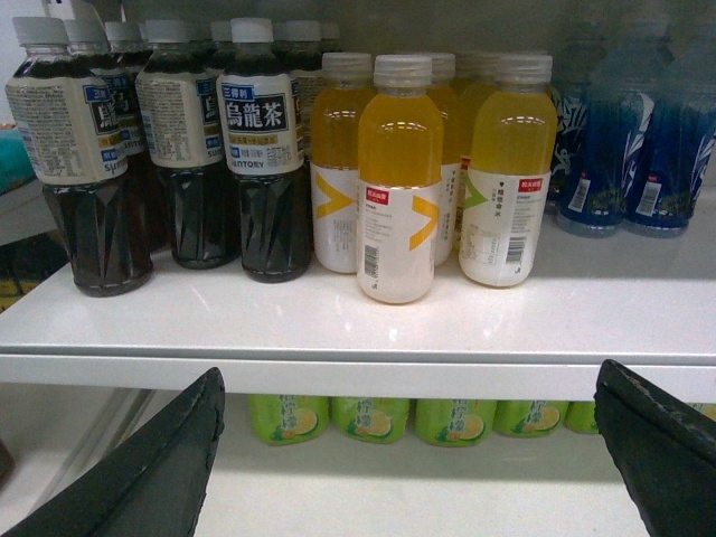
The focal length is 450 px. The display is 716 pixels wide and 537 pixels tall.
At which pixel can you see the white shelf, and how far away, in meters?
[369, 319], 0.352 meters

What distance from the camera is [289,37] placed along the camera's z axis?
37.9cm

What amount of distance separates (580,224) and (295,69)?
0.34 metres

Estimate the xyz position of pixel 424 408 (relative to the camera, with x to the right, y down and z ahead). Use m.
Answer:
(0.069, 0.154, 0.530)

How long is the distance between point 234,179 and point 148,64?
0.11 metres

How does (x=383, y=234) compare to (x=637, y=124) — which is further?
(x=637, y=124)

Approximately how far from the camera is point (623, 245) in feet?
1.57

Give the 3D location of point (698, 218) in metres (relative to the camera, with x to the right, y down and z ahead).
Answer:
(0.400, -0.074, 0.536)

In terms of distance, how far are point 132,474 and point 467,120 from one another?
369 millimetres

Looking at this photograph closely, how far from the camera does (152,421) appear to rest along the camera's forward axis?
80mm

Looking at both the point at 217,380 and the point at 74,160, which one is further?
the point at 74,160

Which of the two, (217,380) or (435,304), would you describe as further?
(435,304)

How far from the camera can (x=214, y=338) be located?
0.33 m

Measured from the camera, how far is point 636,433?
8.5cm

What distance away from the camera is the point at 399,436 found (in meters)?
0.55

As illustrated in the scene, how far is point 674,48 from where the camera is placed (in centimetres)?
44.4

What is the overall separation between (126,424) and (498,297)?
1.679 feet

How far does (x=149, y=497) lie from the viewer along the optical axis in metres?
0.07
